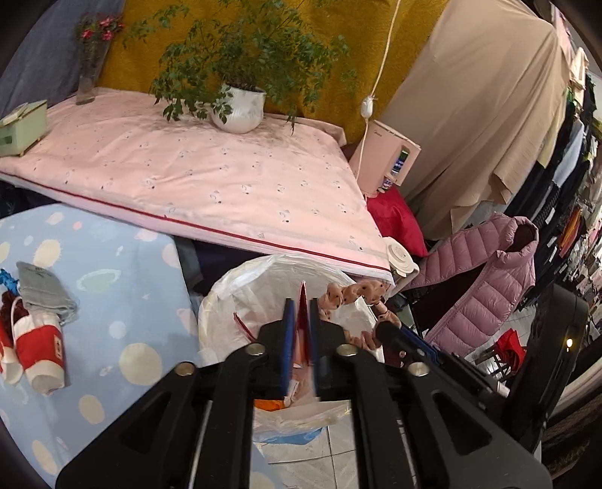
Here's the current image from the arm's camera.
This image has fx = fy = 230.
[request] Please tell me whether the pink-covered table located at 188,169 or the potted plant located at 240,110 is farther from the camera.
[reply] The potted plant, I'd say.
[request] Is it the case that the surface at 273,363 lies farther from the camera than the surface at 129,107?
[reply] Nope.
[request] Checking: how far is the surface at 235,365 from my camera right now?
[reply] The depth is 66 mm.
[request] Guess how far the surface at 378,208 is from the lens.
[reply] The surface at 378,208 sits about 739 mm away.
[request] camera to the surface at 409,288 distance pls
[reply] About 783 mm from the camera.
[request] Which one is closer up, the surface at 312,190 or the surface at 226,236?
[reply] The surface at 226,236 is closer to the camera.
[request] Could you work out the distance between the surface at 235,365 and the potted plant located at 240,110?
[reply] 643 mm or so.
